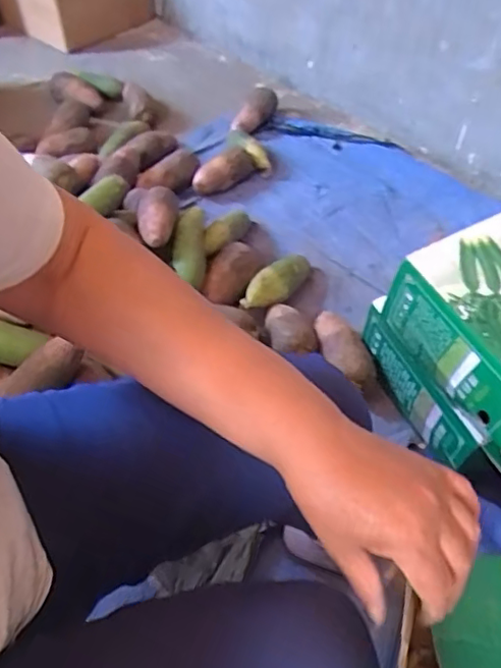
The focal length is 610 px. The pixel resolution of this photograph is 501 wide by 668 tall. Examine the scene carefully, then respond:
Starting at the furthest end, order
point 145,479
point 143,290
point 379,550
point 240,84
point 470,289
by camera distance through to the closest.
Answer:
point 240,84
point 470,289
point 145,479
point 143,290
point 379,550

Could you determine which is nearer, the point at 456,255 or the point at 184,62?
the point at 456,255

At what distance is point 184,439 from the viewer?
0.41m

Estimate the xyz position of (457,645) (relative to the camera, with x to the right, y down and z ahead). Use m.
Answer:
(0.140, 0.210, 0.409)

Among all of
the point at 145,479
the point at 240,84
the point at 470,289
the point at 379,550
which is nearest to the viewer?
the point at 379,550

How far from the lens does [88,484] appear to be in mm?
429

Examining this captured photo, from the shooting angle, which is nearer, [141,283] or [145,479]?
[141,283]

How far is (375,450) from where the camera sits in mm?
359

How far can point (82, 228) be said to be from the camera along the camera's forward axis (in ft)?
1.26

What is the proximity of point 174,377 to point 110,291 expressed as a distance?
0.218 feet

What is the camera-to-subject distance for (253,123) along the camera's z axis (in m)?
1.47

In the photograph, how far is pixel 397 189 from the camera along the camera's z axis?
1.34 meters

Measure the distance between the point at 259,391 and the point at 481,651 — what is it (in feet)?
0.78

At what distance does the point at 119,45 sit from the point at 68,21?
0.594 feet

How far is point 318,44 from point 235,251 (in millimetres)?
722

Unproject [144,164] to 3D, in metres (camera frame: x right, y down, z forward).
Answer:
(-0.228, -0.363, 1.299)

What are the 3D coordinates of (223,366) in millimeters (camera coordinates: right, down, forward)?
(-16, 20, 371)

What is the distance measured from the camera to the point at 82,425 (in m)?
0.44

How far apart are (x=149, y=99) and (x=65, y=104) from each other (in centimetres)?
19.6

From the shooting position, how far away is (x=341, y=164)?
4.536ft

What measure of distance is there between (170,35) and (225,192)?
69.8 centimetres

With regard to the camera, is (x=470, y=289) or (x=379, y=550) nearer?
(x=379, y=550)

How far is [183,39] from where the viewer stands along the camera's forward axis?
170.5cm
